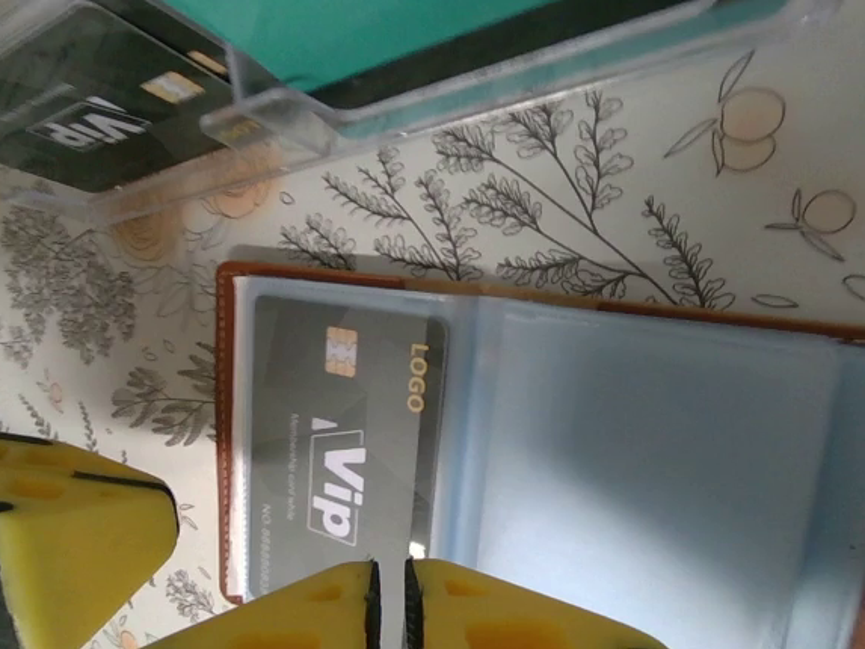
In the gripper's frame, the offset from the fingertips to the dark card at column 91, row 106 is 2.6 inches to the left, 2.7 inches up and 2.9 inches forward.
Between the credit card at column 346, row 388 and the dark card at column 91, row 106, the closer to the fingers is the credit card.
